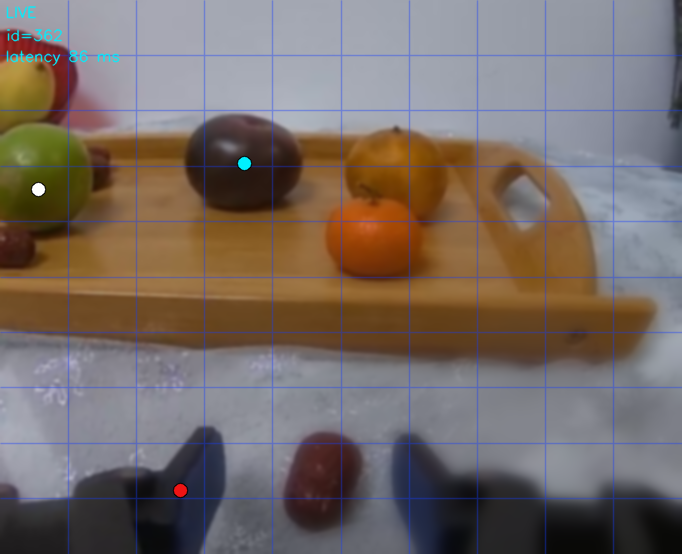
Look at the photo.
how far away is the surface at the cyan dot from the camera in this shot Around 336 mm.
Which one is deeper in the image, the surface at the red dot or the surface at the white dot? The surface at the white dot is farther.
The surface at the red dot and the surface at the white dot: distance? approx 247 mm
